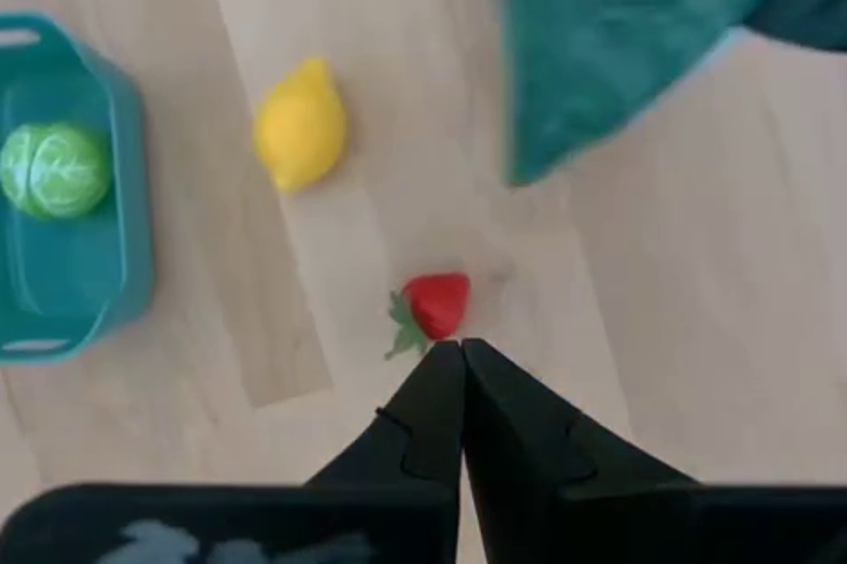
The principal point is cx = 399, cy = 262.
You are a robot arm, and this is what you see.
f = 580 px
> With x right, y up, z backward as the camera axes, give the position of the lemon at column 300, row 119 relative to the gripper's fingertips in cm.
(-5.8, 8.1, -14.9)
